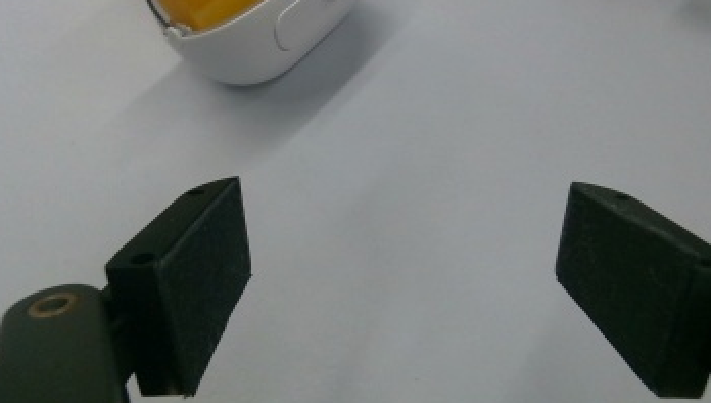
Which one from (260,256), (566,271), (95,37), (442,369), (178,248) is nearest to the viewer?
(178,248)

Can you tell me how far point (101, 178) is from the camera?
236mm

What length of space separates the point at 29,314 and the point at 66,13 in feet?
0.96

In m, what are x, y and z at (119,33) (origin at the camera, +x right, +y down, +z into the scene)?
(-0.146, -0.104, 0.284)

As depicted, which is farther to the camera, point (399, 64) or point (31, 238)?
point (399, 64)

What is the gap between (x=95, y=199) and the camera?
0.756 feet

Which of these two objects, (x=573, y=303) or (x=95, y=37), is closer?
(x=573, y=303)

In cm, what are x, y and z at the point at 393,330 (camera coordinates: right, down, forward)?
(1.7, 5.7, 19.5)

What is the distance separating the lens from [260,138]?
245 mm

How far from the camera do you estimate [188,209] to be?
0.09 m

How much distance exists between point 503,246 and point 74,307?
0.18 metres

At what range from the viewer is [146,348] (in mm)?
75

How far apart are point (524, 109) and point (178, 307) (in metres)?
0.23

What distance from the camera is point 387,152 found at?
0.24 m

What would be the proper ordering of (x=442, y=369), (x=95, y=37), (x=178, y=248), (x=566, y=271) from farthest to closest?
(x=95, y=37) → (x=442, y=369) → (x=566, y=271) → (x=178, y=248)

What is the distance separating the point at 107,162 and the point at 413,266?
170mm

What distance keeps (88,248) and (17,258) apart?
0.03 m

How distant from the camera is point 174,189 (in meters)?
0.23

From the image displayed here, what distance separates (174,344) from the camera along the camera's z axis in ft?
0.25

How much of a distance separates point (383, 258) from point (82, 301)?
0.15 metres

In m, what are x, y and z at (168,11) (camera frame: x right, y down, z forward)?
(-0.089, -0.091, 0.218)

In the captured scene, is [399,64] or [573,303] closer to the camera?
[573,303]

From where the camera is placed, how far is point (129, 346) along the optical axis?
7.5 centimetres
